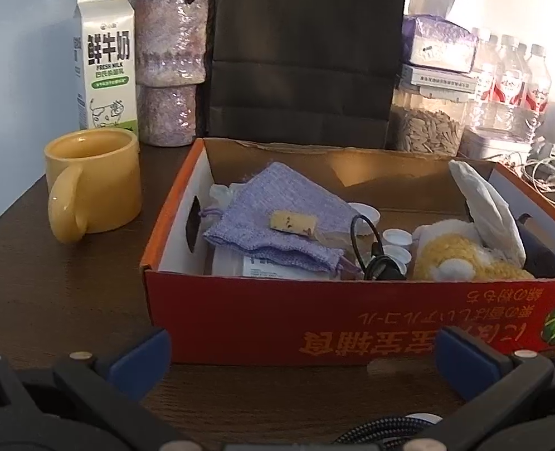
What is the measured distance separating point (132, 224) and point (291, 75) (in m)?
0.299

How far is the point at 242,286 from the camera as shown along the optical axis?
208mm

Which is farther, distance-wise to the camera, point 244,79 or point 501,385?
point 244,79

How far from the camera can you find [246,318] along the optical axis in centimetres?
22.0

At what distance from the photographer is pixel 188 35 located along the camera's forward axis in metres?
0.508

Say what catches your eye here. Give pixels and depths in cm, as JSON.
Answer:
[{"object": "yellow plush toy", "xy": [463, 257], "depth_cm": 25.8}, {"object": "red cardboard box", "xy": [362, 318], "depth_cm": 22.3}, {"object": "black paper bag", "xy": [306, 40], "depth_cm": 51.9}, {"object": "yellow mug", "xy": [95, 189], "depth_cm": 34.5}, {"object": "milk carton", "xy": [105, 61], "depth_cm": 46.9}, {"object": "purple knit pouch", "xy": [278, 192], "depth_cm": 33.9}]

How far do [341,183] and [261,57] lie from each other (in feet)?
0.751

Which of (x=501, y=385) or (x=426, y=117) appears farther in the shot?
(x=426, y=117)

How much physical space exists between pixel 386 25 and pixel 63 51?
532 millimetres

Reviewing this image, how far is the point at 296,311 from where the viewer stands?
0.716 ft

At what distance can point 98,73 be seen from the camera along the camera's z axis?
47.1cm

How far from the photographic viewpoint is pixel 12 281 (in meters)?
0.295

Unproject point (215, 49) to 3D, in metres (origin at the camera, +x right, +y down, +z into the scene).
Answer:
(-0.086, -0.237, 0.525)

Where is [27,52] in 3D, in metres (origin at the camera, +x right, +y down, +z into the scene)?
(-0.456, -0.310, 0.607)

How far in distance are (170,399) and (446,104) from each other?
20.40 inches

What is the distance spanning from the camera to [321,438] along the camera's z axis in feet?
0.661

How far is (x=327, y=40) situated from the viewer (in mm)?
518

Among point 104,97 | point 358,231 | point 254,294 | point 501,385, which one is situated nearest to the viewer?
point 501,385
